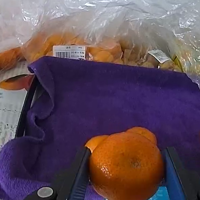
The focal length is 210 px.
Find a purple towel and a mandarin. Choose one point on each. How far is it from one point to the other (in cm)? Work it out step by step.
Purple towel: at (130, 101), depth ≈ 31.9 cm
Mandarin: at (126, 170), depth ≈ 9.6 cm
Gap across the image ≈ 3.2 cm
Depth gap = 31.9 - 9.6 = 22.3 cm
Total distance = √(gap across the image² + depth gap²) = √(3.2² + 22.3²) = 22.5 cm
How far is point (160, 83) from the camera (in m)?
0.354
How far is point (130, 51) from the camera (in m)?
0.352
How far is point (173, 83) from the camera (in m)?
0.357
